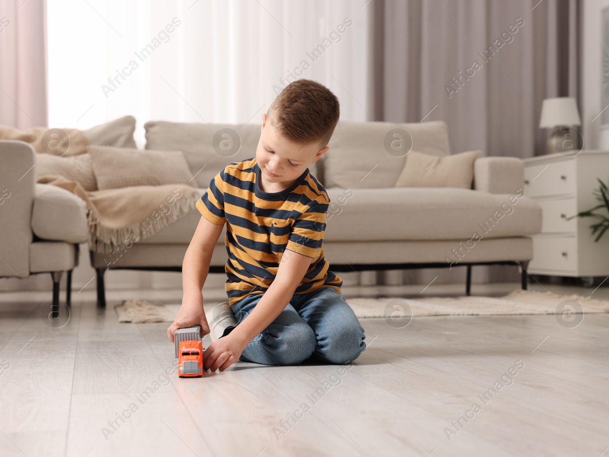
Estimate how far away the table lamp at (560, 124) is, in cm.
377.5
